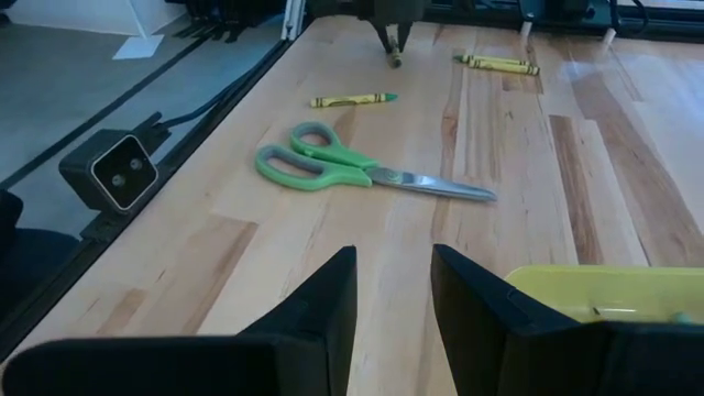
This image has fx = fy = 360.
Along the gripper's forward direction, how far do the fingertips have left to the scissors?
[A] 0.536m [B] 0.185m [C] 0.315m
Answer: [B] 0.185m
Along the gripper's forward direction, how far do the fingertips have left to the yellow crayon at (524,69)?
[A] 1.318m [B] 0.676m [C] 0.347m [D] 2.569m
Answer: [C] 0.347m
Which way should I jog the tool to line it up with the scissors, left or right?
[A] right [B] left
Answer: [B] left
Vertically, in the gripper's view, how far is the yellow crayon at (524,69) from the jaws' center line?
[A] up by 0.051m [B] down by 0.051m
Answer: [A] up by 0.051m
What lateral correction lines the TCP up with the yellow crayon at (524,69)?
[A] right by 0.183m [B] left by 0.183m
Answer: [A] right by 0.183m
